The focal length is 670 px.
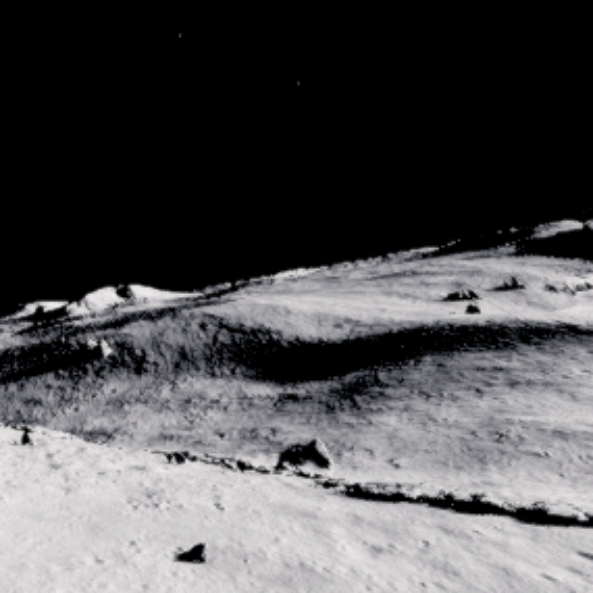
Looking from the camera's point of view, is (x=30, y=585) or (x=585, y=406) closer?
(x=30, y=585)

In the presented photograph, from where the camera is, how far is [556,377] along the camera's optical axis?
224ft

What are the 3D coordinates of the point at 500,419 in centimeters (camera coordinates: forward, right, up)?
(5322, 1458, -894)

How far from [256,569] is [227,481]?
367 inches

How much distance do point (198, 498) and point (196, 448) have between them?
40280mm

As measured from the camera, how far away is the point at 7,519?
1627 centimetres

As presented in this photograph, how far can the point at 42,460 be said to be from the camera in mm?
24560

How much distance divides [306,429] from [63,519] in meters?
45.5

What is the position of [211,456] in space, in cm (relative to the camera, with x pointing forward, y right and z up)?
(3494, -471, -821)

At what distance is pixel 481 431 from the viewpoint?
161 ft

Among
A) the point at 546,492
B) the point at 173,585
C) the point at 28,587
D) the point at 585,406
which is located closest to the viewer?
the point at 28,587

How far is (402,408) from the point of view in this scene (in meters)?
62.8

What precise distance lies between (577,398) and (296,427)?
2388 cm

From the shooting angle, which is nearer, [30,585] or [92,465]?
[30,585]

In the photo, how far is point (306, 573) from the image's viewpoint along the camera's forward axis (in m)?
15.5

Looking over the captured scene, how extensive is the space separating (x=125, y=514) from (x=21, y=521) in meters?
2.95

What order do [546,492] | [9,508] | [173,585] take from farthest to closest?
1. [546,492]
2. [9,508]
3. [173,585]

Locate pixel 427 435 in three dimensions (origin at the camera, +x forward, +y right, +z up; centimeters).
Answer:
(5006, 875, -972)

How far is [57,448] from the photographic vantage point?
93.9 ft

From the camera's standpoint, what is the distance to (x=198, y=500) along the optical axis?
68.8 feet

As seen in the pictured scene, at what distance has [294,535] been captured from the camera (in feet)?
59.4

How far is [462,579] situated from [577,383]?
176ft
